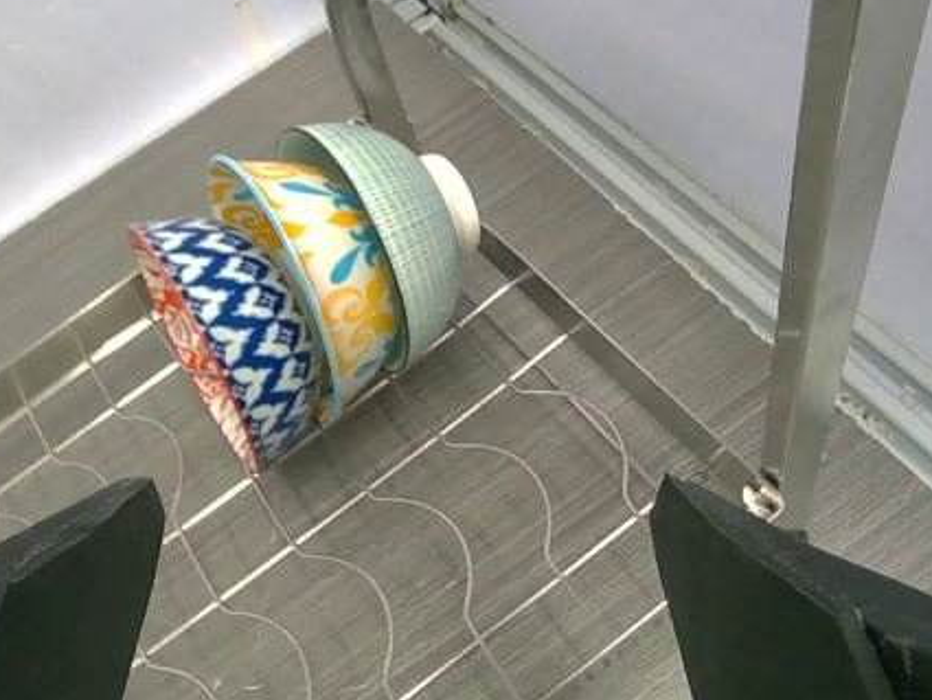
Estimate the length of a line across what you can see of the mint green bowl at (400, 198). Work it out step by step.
Physical span ≈ 9.3 cm
Edges: (334, 124), (442, 335)
Span in pixels = √((442 - 334)² + (335 - 124)²) = 237 px
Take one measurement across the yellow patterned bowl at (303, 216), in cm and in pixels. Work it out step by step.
Physical span ≈ 9.2 cm
Edges: (264, 163), (373, 376)
Span in pixels = √((373 - 264)² + (376 - 163)²) = 239 px
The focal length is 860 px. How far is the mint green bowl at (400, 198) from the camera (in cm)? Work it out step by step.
Distance from the camera = focal length × physical span / span in pixels = 860 × 9.3 / 237 = 33.7 cm
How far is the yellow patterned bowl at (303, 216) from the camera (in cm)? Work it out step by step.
Distance from the camera = focal length × physical span / span in pixels = 860 × 9.2 / 239 = 33.1 cm
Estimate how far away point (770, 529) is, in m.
0.115
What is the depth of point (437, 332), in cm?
35.4
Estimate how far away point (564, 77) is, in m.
0.577
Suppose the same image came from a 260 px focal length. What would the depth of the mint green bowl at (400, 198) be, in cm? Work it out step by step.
Distance from the camera = focal length × physical span / span in pixels = 260 × 9.3 / 237 = 10.2 cm
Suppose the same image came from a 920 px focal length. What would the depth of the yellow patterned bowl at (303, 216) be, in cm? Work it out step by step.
Distance from the camera = focal length × physical span / span in pixels = 920 × 9.2 / 239 = 35.4 cm
